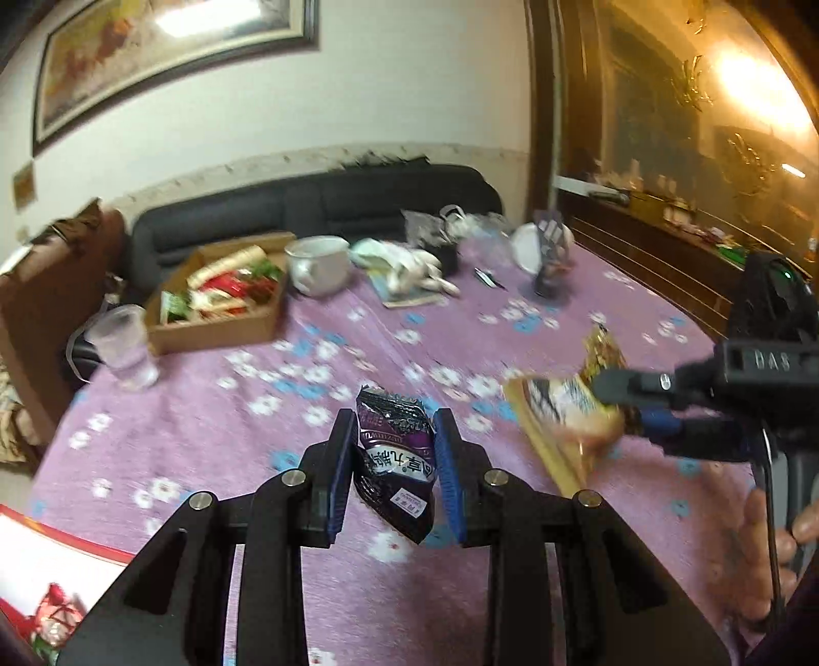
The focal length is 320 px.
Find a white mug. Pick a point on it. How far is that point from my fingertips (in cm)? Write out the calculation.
Where the fingertips would meet: pixel (393, 419), depth ≈ 13.1 cm
White mug: pixel (318, 264), depth ≈ 39.1 cm
Ahead = object depth - fingertip depth = 39.1 - 13.1 = 26.0 cm
Right of the fingertips ≈ -9.7 cm
Down from the fingertips ≈ -12.8 cm
Straight-line distance = √(ahead² + right² + down²) = √(26.0² + (-9.7)² + (-12.8)²) = 30.6 cm
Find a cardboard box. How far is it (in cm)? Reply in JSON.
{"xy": [215, 303], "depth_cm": 38.5}
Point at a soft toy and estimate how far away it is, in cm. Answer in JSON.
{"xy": [409, 267], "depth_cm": 40.4}
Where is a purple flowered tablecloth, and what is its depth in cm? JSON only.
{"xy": [245, 425], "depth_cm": 23.3}
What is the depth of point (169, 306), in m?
0.36
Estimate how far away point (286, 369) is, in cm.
29.6
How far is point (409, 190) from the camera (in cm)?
135.0
